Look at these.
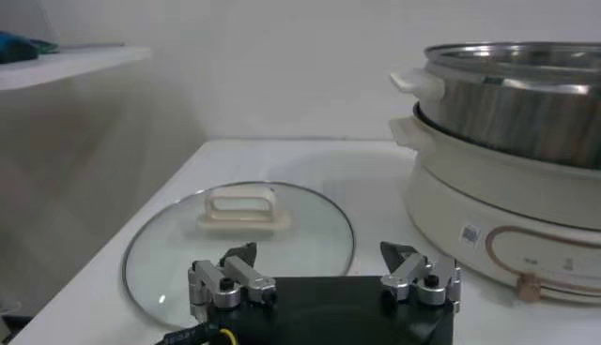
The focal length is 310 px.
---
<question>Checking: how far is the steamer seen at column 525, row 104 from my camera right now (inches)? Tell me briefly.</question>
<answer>About 9.6 inches from the camera.</answer>
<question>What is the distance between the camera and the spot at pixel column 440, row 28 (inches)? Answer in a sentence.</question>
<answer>The camera is 23.5 inches from the spot at pixel column 440, row 28.</answer>
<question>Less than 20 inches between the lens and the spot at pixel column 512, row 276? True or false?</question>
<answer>true</answer>
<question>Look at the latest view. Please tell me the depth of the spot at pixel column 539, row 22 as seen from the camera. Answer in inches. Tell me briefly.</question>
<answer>22.9 inches from the camera.</answer>
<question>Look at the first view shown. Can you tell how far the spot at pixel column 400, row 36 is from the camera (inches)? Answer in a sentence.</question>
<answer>It's about 23.9 inches away.</answer>
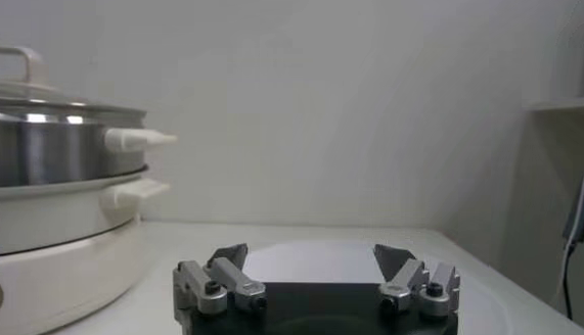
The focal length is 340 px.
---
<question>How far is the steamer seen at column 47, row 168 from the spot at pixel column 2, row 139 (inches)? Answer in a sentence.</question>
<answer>That's roughly 1.5 inches.</answer>
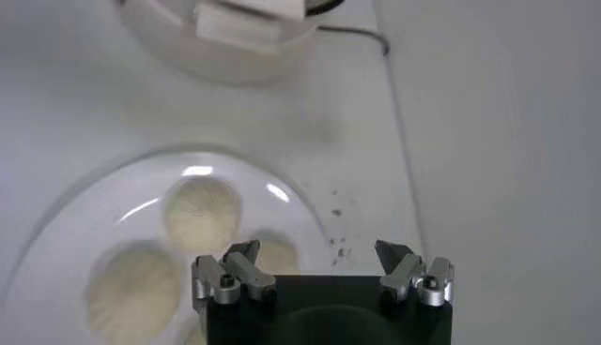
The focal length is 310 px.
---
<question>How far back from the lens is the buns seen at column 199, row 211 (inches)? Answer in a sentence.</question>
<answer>That's 13.7 inches.</answer>
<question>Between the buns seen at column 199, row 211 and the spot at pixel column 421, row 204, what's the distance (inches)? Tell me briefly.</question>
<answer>Somewhere around 12.3 inches.</answer>
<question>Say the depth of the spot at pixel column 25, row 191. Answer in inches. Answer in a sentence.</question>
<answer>It's roughly 11.8 inches from the lens.</answer>
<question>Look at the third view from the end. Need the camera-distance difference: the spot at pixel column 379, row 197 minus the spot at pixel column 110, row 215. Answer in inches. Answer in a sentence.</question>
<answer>I'd say -14.4 inches.</answer>
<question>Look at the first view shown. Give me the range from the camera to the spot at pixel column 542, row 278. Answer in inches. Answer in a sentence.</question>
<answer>I'd say 11.3 inches.</answer>
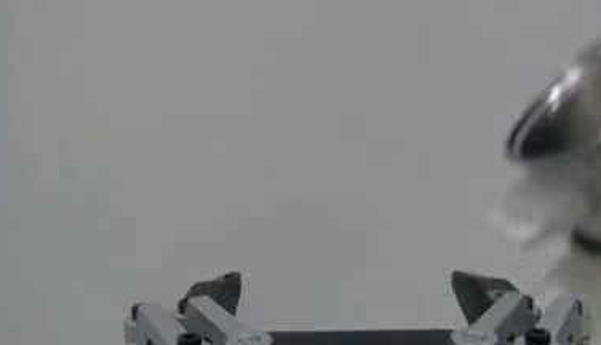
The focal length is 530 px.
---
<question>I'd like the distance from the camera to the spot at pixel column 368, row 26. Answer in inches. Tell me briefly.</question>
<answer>Somewhere near 25.1 inches.</answer>
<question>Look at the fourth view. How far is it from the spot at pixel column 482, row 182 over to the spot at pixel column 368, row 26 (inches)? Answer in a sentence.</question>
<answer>It's about 9.4 inches.</answer>
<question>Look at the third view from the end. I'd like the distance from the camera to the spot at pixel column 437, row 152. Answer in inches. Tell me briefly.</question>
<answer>Approximately 28.5 inches.</answer>
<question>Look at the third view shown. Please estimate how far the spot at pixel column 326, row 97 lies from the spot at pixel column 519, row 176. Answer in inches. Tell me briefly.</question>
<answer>~10.7 inches</answer>
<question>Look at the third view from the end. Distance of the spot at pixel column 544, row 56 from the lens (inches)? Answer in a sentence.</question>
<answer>I'd estimate 27.9 inches.</answer>
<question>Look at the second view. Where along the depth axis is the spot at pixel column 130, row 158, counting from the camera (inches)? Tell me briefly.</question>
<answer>14.9 inches or so.</answer>
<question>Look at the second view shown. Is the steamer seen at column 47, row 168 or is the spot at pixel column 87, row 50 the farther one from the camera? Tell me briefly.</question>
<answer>The spot at pixel column 87, row 50, by depth.</answer>
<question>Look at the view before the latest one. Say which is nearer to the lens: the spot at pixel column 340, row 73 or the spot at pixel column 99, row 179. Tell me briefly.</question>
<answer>Looks like the spot at pixel column 99, row 179.</answer>
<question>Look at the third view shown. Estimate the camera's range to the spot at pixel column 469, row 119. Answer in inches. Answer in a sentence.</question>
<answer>That's 18.0 inches.</answer>
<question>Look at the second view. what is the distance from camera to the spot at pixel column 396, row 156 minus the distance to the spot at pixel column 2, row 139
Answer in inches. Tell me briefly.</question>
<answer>17.6 inches, approximately.</answer>
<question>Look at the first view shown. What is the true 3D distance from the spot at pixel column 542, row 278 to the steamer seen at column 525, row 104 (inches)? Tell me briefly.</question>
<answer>Straight line: 6.5 inches.</answer>
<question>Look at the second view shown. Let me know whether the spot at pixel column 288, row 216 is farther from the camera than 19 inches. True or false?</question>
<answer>true</answer>
